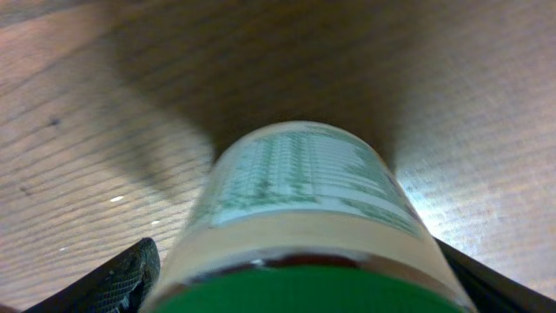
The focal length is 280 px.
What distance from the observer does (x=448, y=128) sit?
0.306 feet

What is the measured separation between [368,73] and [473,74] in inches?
1.25

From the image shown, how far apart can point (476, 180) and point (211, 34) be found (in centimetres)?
10.4

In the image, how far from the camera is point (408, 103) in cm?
9.1

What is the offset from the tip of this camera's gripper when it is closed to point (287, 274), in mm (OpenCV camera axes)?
(2, -16, -49)

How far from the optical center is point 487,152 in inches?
3.79

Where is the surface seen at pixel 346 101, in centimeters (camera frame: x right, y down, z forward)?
(2.3, -1.8, 9.2)

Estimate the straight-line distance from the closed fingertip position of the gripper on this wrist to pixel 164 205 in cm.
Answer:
5.1

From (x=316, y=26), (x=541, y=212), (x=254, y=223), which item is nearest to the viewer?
(x=254, y=223)

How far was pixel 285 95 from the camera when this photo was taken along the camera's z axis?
9.2 cm

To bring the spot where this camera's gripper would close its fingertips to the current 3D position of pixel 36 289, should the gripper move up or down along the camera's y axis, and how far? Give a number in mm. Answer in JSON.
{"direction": "down", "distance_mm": 33}

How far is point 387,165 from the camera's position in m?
0.101

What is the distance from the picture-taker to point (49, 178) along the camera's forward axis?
0.368 feet

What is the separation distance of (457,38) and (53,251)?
0.598 feet

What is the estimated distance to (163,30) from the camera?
0.086m

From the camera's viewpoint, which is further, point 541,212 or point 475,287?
point 541,212

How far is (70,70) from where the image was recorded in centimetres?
9.3

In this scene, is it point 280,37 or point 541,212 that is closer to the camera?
point 280,37

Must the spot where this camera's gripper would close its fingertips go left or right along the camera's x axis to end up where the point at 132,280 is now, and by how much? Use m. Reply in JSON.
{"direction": "left", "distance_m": 0.036}

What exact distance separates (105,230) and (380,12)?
135 millimetres

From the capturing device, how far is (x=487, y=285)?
6.0 centimetres

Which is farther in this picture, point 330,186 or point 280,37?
point 280,37

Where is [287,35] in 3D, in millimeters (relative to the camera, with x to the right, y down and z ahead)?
(4, -36, 84)

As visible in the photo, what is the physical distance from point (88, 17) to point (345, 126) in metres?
0.088

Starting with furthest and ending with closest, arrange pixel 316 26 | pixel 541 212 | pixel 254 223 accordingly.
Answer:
pixel 541 212 > pixel 316 26 > pixel 254 223

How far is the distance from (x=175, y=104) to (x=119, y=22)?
1.15 inches

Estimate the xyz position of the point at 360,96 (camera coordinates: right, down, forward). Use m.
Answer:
(0.028, -0.019, 0.091)
